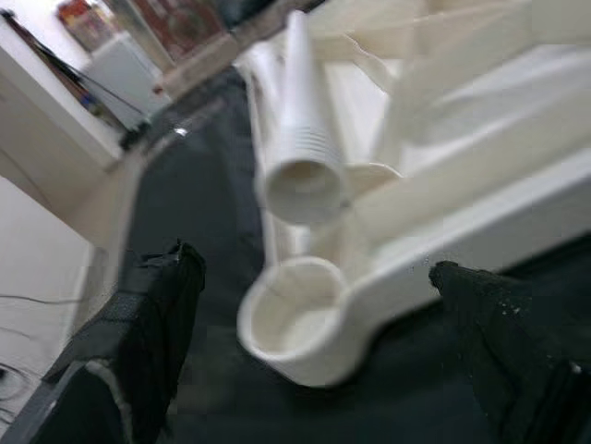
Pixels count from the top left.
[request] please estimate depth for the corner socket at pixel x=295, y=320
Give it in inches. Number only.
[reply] 7.8
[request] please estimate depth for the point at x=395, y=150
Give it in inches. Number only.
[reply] 10.0
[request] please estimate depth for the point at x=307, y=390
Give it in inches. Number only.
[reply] 7.4
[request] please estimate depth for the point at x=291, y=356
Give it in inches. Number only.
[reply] 6.3
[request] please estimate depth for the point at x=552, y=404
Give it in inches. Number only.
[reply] 2.4
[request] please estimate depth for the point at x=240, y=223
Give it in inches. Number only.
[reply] 12.8
